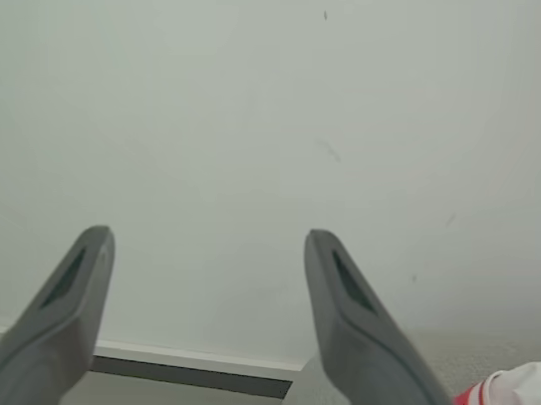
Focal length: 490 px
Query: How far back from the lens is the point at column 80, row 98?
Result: about 0.623 metres
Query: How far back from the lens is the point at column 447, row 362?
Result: about 0.417 metres
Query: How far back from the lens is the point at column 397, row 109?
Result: about 0.596 metres
